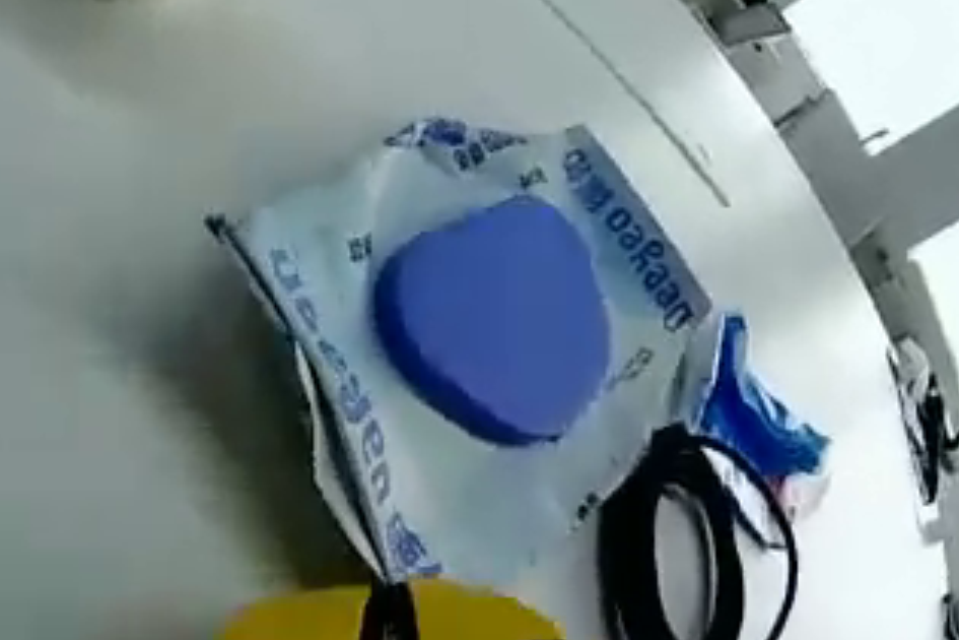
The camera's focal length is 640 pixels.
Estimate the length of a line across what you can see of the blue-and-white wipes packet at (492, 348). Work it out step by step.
True size ≈ 13.0 cm
Edges: (392, 137), (577, 525)
Size in pixels = √((577 - 392)² + (525 - 137)²) = 430 px
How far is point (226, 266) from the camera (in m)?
0.148
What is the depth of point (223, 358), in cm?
13.8
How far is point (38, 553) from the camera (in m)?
0.096
